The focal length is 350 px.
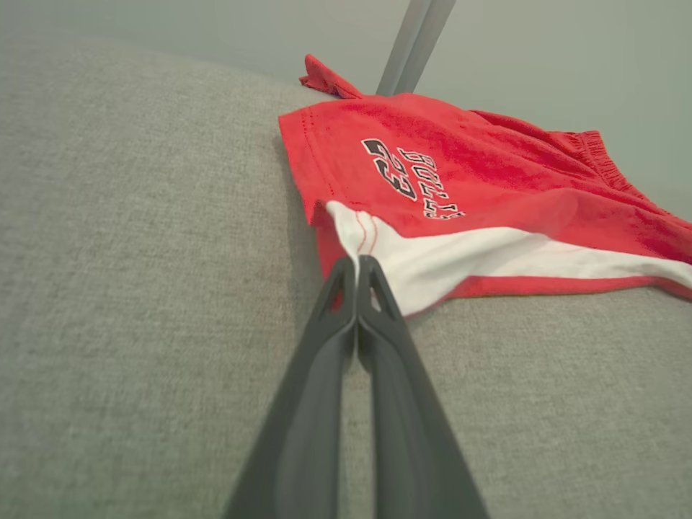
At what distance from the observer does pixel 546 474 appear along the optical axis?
0.406 feet

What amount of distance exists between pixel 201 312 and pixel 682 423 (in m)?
0.217

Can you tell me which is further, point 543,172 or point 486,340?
point 543,172

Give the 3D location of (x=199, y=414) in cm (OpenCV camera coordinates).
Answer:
(-4.3, 4.6, 10.4)

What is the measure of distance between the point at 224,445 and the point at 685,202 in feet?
1.791

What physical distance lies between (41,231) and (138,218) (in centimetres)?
3.2

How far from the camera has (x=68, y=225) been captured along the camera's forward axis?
0.129 meters

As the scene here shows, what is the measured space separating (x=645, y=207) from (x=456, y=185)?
148mm

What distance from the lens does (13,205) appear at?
127mm

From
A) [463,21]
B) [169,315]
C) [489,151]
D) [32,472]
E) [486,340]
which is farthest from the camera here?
[463,21]

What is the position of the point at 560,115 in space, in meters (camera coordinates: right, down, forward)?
(0.418, -0.281, 0.666)

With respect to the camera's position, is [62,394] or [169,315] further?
[169,315]

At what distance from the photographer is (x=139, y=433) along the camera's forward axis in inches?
3.80

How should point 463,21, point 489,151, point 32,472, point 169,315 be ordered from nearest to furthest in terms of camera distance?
point 32,472
point 169,315
point 489,151
point 463,21

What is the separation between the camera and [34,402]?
0.305ft

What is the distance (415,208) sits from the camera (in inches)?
6.93

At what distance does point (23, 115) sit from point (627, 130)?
0.943 meters

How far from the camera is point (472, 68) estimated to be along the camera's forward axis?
58.4cm

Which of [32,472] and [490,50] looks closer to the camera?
[32,472]

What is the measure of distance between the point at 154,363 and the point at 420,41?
604 millimetres

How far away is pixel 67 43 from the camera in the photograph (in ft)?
0.703

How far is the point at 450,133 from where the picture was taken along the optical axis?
0.221 meters

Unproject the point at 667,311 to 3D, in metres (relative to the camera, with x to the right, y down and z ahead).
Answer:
(0.197, 0.032, 0.210)
